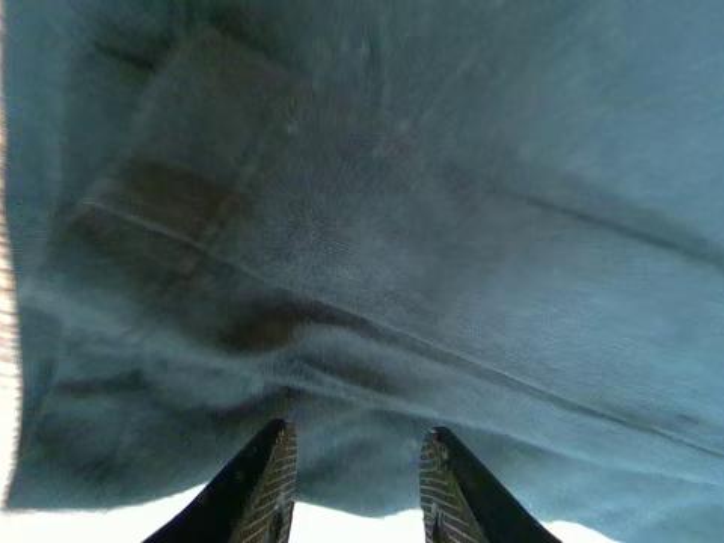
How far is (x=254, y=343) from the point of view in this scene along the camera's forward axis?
0.426 feet

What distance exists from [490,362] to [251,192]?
82 mm

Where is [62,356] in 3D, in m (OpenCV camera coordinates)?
(-0.078, 0.022, 0.127)

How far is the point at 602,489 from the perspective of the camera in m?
0.165

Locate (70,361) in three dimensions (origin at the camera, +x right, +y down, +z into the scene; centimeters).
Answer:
(-7.7, 2.4, 12.8)

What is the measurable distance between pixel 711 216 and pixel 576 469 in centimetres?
8.9

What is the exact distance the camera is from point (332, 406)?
0.462 feet

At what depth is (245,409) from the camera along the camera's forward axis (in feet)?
0.456

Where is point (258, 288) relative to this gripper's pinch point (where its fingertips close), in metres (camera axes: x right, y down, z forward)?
(-0.026, -0.030, 0.030)

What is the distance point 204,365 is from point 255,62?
0.078 m

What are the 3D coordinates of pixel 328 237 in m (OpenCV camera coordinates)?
(-0.008, -0.008, 0.123)

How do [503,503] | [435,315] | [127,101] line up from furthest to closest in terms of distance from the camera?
[435,315] → [127,101] → [503,503]

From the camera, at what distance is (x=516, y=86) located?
0.114 meters

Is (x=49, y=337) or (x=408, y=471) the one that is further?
(x=408, y=471)

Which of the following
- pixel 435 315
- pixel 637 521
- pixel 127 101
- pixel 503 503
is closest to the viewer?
pixel 503 503

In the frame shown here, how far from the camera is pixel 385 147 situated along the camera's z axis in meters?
0.116

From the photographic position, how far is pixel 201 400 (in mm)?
137

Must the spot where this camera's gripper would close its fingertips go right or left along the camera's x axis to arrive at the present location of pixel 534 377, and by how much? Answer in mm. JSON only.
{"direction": "right", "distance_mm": 52}

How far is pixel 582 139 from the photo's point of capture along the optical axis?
0.394 ft

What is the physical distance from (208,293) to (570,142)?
98 millimetres

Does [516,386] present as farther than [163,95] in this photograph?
Yes

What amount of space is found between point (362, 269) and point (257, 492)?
69mm

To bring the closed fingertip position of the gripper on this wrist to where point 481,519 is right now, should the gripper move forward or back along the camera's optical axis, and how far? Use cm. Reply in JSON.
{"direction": "back", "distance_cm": 3.6}

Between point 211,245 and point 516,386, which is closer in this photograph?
point 211,245

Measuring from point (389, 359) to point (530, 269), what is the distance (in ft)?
0.150

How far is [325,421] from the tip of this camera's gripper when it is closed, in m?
0.050

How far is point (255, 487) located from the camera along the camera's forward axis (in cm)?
6.6
